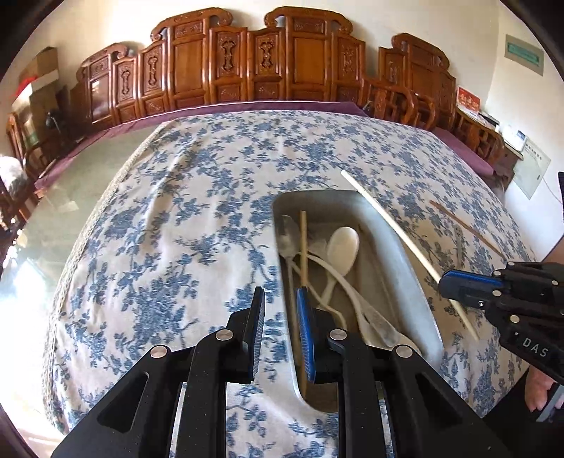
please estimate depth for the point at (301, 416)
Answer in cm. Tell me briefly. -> 13.4 cm.
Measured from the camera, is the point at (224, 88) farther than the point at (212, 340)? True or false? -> True
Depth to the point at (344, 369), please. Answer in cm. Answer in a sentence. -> It's roughly 6.0 cm from the lens.
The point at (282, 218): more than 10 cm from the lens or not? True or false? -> True
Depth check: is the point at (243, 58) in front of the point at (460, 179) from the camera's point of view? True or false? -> False
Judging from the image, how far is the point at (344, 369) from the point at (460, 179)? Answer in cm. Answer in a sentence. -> They're about 58.9 cm apart.
